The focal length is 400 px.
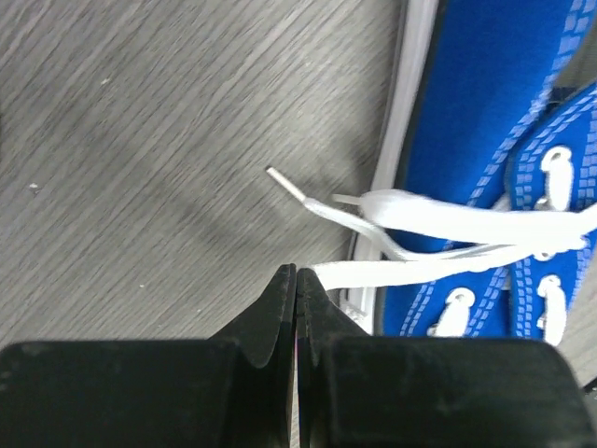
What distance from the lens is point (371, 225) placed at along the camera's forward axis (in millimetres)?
141

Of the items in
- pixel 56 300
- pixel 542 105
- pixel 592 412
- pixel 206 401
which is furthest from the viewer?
pixel 592 412

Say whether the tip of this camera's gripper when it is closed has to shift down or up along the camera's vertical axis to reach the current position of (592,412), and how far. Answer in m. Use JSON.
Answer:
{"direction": "down", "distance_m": 0.109}

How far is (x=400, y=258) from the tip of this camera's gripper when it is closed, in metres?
0.040

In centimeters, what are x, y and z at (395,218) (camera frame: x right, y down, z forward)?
(3.0, -0.2, 12.5)

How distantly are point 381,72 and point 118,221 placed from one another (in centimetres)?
11.1

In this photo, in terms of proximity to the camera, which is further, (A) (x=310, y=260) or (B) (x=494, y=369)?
(A) (x=310, y=260)

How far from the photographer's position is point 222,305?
0.573 feet

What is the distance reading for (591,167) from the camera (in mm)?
125

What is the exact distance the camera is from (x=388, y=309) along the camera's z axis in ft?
0.503

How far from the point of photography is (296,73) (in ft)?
0.456

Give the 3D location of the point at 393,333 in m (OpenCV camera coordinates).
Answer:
(0.036, 0.042, 0.154)

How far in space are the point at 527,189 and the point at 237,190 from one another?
9.9 centimetres

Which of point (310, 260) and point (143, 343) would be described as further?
point (310, 260)

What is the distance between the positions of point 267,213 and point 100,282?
71 millimetres

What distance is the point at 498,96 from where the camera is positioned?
0.341 ft

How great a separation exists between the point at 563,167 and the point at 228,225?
0.382 ft

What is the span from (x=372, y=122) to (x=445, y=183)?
0.044m

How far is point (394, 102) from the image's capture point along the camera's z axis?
0.139 metres

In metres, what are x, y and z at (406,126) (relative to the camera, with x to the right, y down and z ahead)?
(0.035, -0.032, 0.132)

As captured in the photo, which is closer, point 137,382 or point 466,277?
point 137,382

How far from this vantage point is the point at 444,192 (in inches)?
4.81

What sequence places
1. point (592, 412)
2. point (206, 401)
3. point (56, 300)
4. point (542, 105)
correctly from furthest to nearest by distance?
point (592, 412) → point (56, 300) → point (542, 105) → point (206, 401)

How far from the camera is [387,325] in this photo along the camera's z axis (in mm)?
156

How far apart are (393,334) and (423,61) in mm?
98

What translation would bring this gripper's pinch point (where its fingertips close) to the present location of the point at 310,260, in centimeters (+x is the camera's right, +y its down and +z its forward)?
(0.7, -0.3, 2.4)

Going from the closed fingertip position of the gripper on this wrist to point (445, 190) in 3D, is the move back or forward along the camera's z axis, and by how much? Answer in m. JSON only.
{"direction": "back", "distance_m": 0.028}
